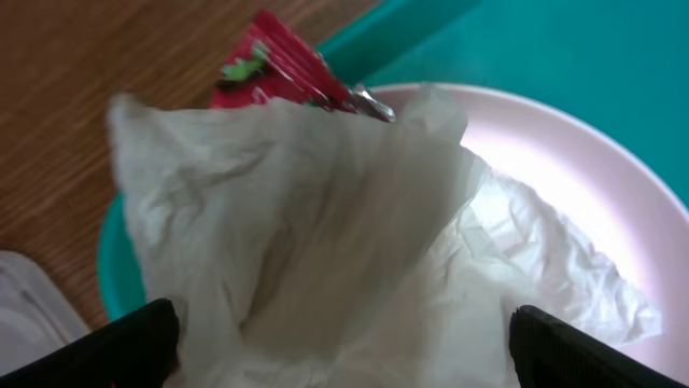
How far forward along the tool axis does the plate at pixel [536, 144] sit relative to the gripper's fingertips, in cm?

3.4 cm

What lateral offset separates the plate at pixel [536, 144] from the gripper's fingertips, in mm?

right 60 mm

